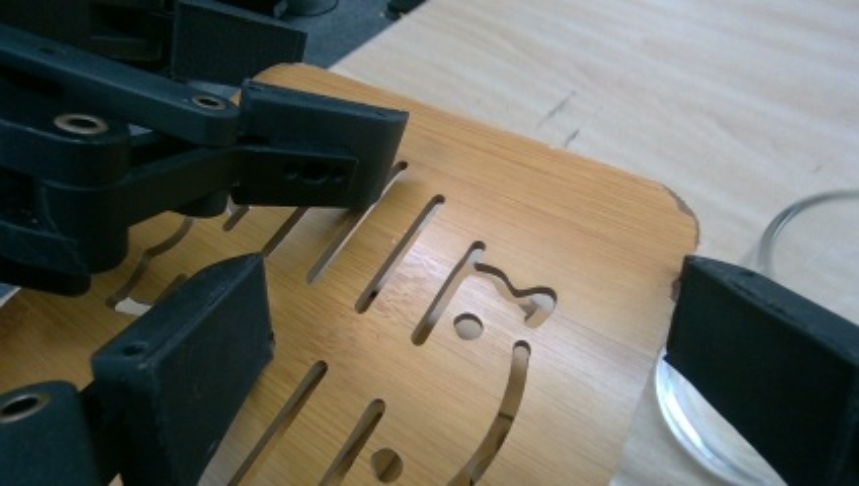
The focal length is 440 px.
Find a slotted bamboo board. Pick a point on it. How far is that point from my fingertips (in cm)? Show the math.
Where the fingertips would meet: at (462, 268), depth ≈ 11.2 cm
Slotted bamboo board: at (479, 379), depth ≈ 8.0 cm
Ahead = object depth − fingertip depth = 8.0 − 11.2 = -3.2 cm
Right of the fingertips ≈ 0.0 cm
Down from the fingertips ≈ 1.8 cm
Distance = √(ahead² + right² + down²) = √((-3.2)² + 0.0² + 1.8²) = 3.7 cm
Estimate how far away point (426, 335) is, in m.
0.09
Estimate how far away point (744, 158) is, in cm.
24.4
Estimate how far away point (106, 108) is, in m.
0.06
